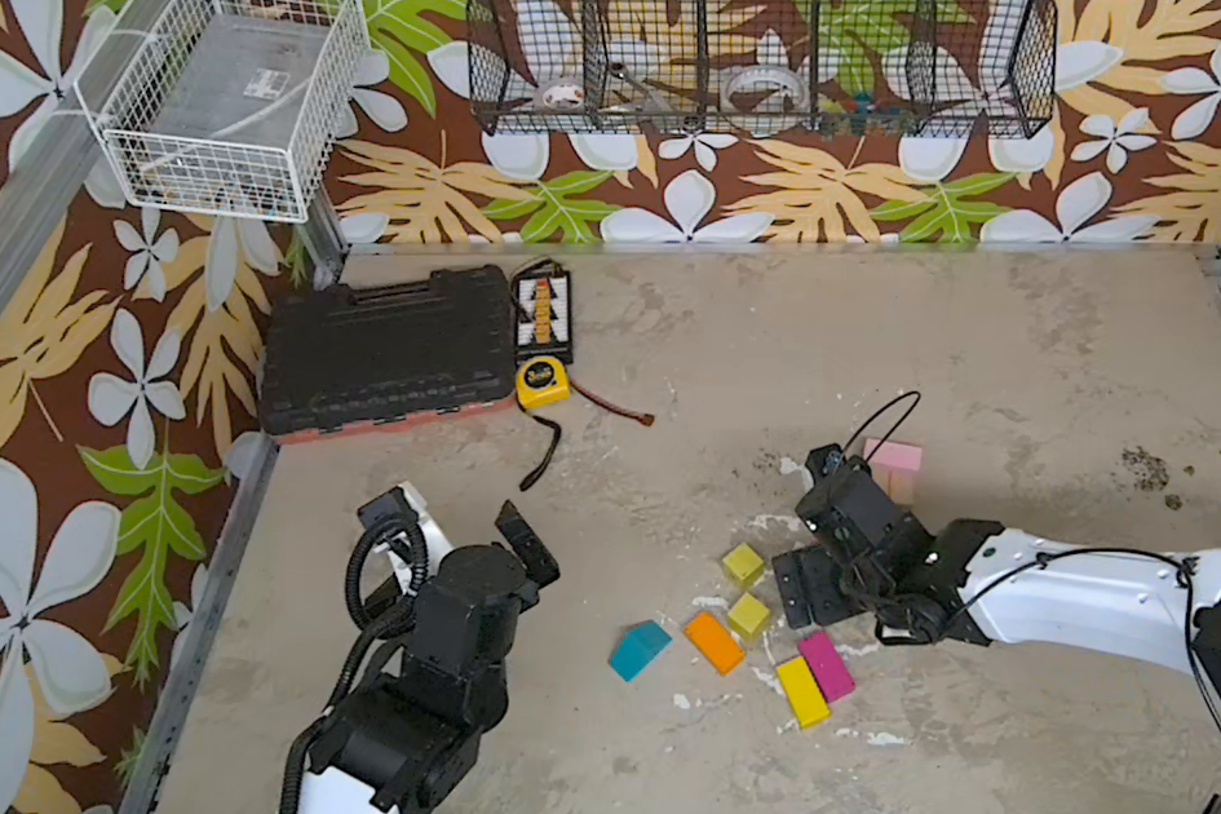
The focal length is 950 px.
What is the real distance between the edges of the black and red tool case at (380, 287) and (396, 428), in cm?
19.8
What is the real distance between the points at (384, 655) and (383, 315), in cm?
56.7
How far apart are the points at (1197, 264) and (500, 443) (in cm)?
90.1
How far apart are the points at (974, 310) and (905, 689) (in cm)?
48.0
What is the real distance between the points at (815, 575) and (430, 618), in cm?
34.6
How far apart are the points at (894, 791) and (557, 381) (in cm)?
54.1
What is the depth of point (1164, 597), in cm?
52.3
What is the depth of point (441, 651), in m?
0.604
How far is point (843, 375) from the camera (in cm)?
109.9
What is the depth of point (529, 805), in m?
0.815
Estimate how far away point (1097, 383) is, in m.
1.103
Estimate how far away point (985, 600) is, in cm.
61.8
